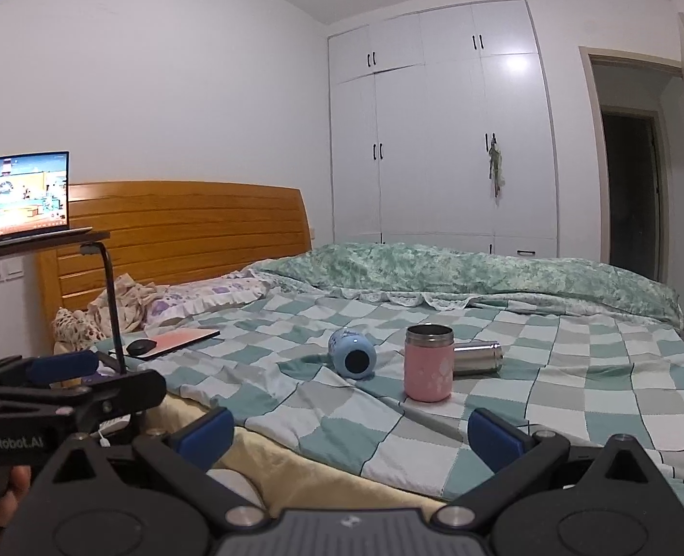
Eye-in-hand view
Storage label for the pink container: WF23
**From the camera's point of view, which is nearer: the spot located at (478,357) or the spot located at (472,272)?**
the spot located at (478,357)

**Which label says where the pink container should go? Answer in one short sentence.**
The pink container should go to WF23.

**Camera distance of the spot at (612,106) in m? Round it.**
2.5 m

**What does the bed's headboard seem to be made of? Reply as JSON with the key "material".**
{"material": "wood"}

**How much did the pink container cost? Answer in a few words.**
Can't tell from the photo.

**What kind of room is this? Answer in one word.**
Bedroom

